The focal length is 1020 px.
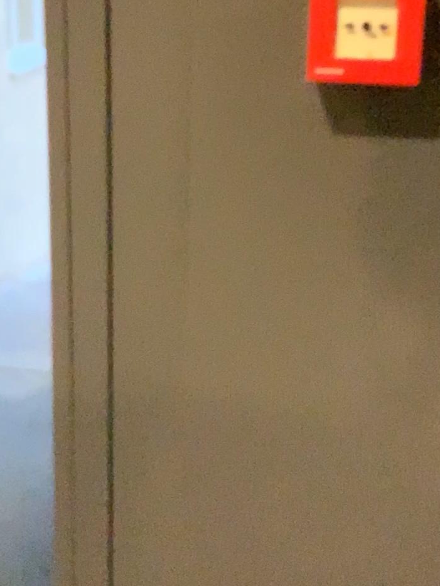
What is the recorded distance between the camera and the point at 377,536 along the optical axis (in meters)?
0.95

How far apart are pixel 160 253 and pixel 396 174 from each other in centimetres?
22

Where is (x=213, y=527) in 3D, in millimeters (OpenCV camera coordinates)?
(-7, 222, 982)

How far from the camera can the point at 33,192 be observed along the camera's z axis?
338 cm

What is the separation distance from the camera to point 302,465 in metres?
0.94

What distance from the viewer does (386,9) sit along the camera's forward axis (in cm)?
76

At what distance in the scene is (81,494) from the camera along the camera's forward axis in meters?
1.01

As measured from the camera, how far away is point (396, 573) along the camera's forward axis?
96 cm

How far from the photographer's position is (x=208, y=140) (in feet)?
2.83

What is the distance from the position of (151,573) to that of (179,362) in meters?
0.23

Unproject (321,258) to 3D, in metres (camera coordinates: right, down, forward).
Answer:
(0.09, -0.03, 0.88)

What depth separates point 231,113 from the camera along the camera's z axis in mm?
851

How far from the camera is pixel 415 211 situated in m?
0.85

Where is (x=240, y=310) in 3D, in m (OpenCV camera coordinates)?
(0.02, 0.02, 0.91)
